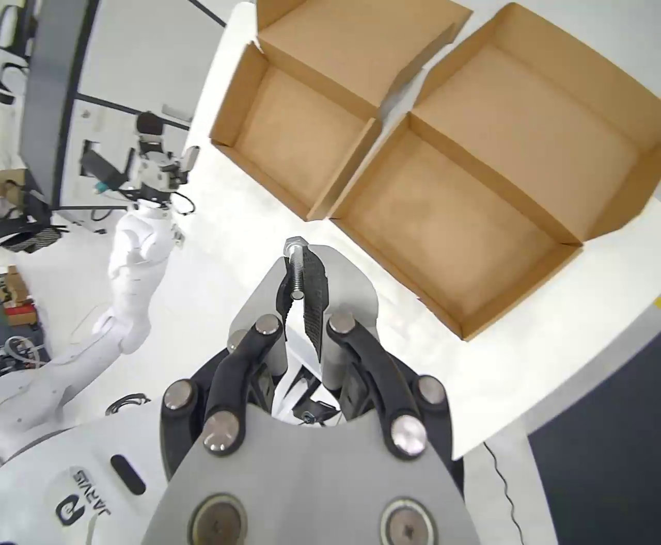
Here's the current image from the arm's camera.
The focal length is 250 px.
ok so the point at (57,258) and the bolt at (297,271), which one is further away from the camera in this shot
the point at (57,258)

